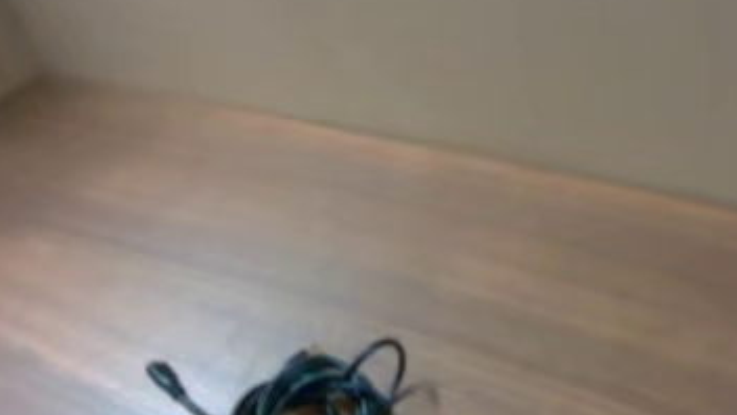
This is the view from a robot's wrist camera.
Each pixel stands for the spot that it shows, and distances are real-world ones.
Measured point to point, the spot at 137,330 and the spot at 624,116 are 0.463 m apart.
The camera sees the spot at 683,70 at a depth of 0.530 m.
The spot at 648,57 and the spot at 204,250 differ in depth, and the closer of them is the spot at 648,57.
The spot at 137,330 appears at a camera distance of 0.597 m.
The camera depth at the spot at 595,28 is 0.550 m.
